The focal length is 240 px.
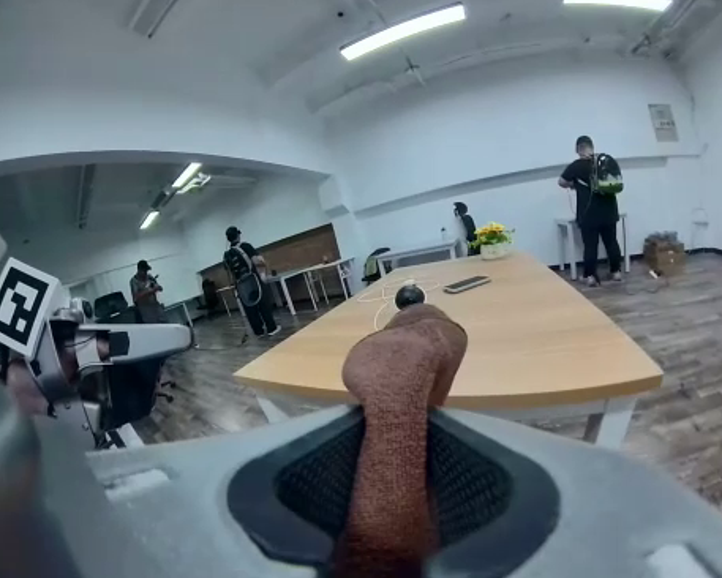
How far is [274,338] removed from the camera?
10.683 ft

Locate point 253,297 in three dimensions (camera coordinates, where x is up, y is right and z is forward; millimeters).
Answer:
(-126, -1557, 3382)

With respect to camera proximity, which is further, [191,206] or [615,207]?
[191,206]

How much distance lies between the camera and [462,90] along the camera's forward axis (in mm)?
2501

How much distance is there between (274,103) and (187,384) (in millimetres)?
3498

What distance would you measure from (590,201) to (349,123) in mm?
3486

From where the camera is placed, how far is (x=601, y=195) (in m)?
1.575

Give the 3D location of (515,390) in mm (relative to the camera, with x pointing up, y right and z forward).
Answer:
(-133, 193, 251)

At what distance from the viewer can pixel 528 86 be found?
6.768 ft

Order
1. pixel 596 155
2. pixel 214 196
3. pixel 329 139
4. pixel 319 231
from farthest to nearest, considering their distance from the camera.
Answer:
pixel 214 196
pixel 319 231
pixel 329 139
pixel 596 155

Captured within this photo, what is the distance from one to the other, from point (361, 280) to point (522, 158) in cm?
303.8

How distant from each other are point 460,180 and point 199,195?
19.971ft

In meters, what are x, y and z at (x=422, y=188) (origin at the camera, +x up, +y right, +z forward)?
(1.461, 0.863, 3.209)

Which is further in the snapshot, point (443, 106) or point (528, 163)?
point (443, 106)

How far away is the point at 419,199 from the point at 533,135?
6.020ft

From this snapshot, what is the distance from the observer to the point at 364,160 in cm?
345.4

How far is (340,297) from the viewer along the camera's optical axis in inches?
172.20

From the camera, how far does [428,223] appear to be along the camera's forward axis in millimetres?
3396

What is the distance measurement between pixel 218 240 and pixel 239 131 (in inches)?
162.00

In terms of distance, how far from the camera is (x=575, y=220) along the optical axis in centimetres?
195.7

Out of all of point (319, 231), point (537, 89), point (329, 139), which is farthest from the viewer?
point (319, 231)

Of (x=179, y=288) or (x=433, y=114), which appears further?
(x=179, y=288)

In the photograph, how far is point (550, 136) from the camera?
2.157m
